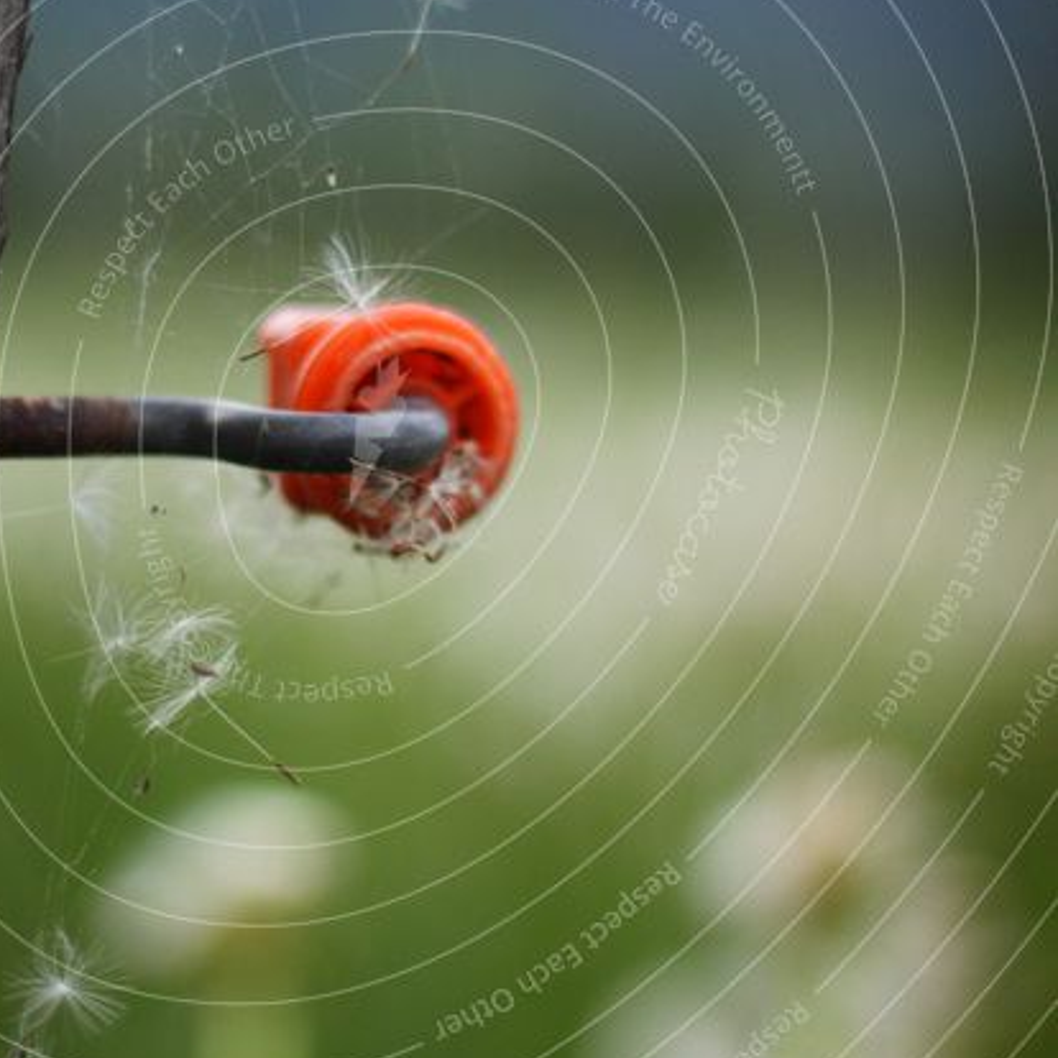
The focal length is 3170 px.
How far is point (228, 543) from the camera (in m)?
0.44
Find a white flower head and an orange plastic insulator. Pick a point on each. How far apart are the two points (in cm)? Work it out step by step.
White flower head: pixel (221, 875), depth ≈ 45.1 cm
Orange plastic insulator: pixel (379, 382), depth ≈ 41.2 cm
Gap across the image ≈ 7.2 cm
Depth gap = 45.1 - 41.2 = 3.9 cm
Distance = √(gap across the image² + depth gap²) = √(7.2² + 3.9²) = 8.2 cm
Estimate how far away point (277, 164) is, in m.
0.43
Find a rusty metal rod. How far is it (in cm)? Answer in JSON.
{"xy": [221, 430], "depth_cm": 39.7}
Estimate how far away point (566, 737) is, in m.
0.50
